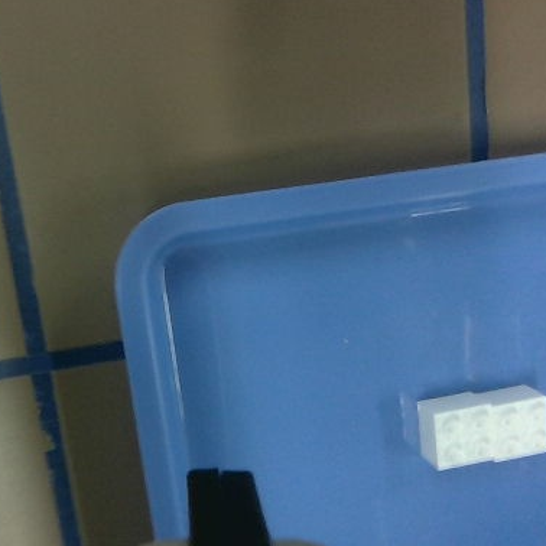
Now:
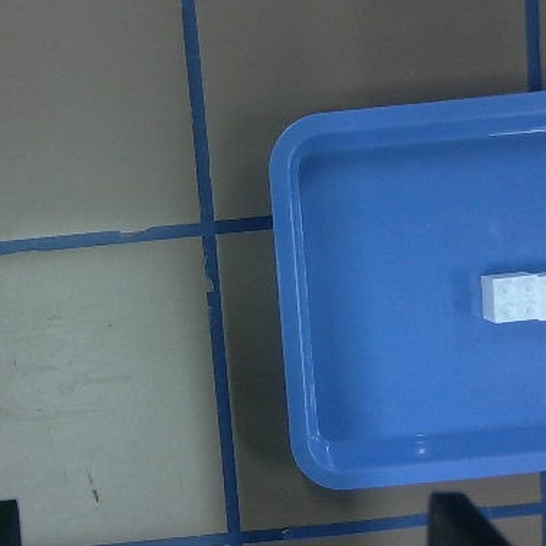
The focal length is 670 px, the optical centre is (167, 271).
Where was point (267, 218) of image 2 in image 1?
[120, 346]
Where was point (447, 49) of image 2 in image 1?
[362, 97]
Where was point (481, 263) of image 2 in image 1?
[415, 385]
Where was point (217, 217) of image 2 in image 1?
[51, 347]
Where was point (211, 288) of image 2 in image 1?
[51, 445]
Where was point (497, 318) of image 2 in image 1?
[441, 464]
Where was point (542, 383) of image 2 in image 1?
[494, 528]
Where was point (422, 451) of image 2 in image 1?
out of view
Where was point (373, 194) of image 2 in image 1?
[268, 302]
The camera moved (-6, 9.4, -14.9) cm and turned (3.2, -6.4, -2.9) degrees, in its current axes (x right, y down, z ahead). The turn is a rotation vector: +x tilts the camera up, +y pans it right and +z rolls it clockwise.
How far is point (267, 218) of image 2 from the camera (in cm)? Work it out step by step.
Match in image 1: (120, 346)
Lens distortion: small
Without the rotation = (120, 346) rotated by (-3.2, 6.4, 2.9) degrees = (190, 383)
Disparity in y = 383 − 218 = 165 px
Pixels from centre = 383 − 271 = 112 px
Depth = (focal length × move down − pixels from centre × move ahead) ÷ disparity = (670 × 9.4 − 112 × (-14.9)) ÷ 165 = (6298 − (-1668.8)) ÷ 165 = 7966.8 ÷ 165 = 48.3 cm
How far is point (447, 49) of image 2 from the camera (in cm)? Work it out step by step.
Match in image 1: (362, 97)
Lens distortion: small
Without the rotation = (362, 97) rotated by (-3.2, 6.4, 2.9) degrees = (451, 142)
Disparity in y = 142 − 49 = 93 px
Pixels from centre = 142 − 271 = -129 px
Depth = (focal length × move down − pixels from centre × move ahead) ÷ disparity = (670 × 9.4 − (-129) × (-14.9)) ÷ 93 = (6298 − 1922.1) ÷ 93 = 4375.9 ÷ 93 = 47.1 cm
